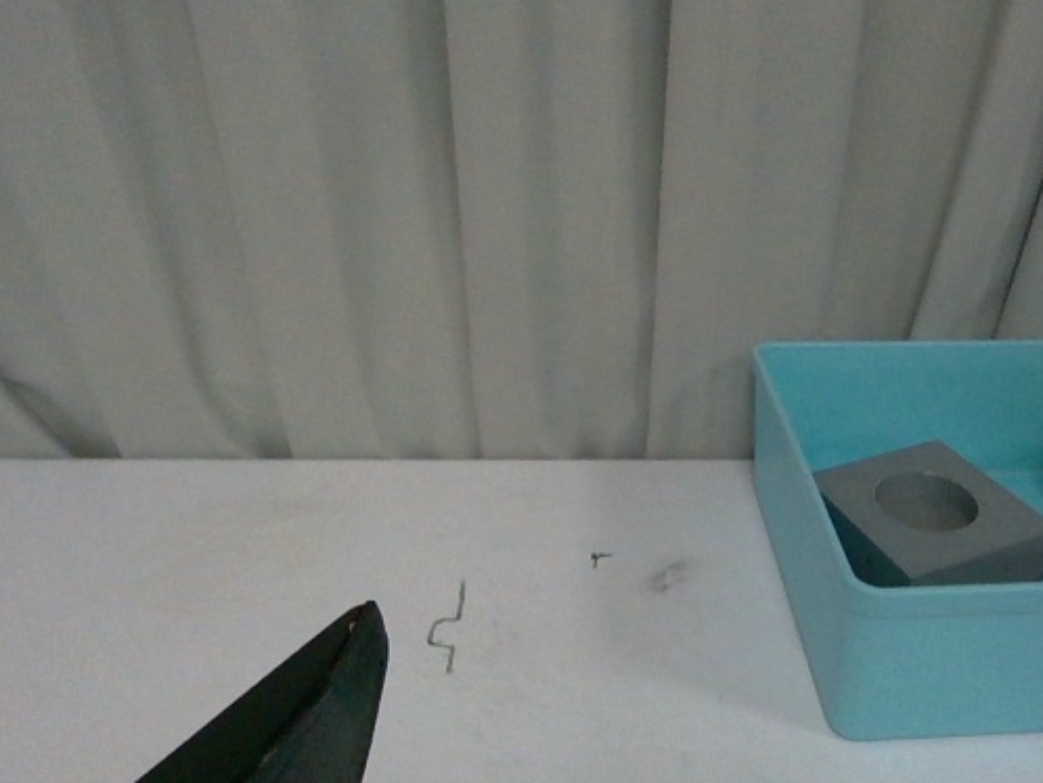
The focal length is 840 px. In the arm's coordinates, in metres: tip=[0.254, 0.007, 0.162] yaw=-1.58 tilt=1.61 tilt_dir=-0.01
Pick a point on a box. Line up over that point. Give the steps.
Box: at (920, 660)
Where the gripper would land: below the image
Error right in the image ≈ 0.124 m
Error up in the image ≈ 0.196 m
Image right, in the arm's axes = (cos(yaw), sin(yaw)) = (cos(-1.58), sin(-1.58)) = (-0.009, -1.000)
Image up, in the arm's axes = (-sin(yaw), cos(yaw)) = (1.000, -0.009)
Move = error right × image right + error up × image up = 0.124 × (-0.009, -1.000) + 0.196 × (1.000, -0.009) = (0.195, -0.126) m
New position = tip + move = (0.254, 0.007) + (0.195, -0.126) = (0.449, -0.119) m
Length of the move = √(0.195² + (-0.126)²) = 0.232 m
Already lined up (within 0.02 m)? 0.232 ≥ 0.02, so no
